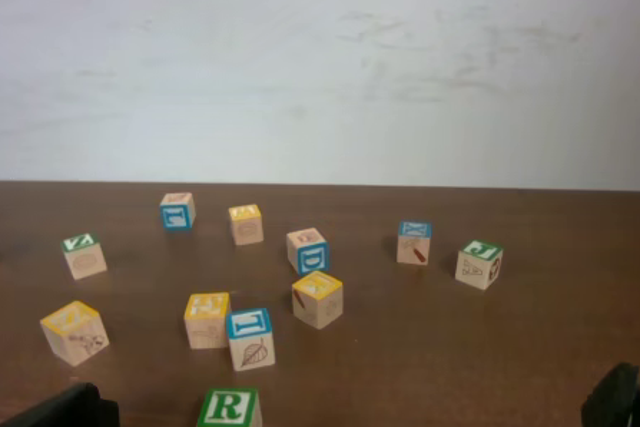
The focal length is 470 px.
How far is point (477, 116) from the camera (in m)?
0.569
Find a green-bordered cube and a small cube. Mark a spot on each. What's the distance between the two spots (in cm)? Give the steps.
Green-bordered cube: at (82, 247), depth ≈ 43.4 cm
Small cube: at (480, 254), depth ≈ 41.3 cm
Gap across the image ≈ 36.6 cm
Depth gap = 43.4 - 41.3 = 2.1 cm
Straight-line distance = √(gap across the image² + depth gap²) = √(36.6² + 2.1²) = 36.7 cm
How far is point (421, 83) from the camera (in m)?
0.553
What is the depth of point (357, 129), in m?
0.588
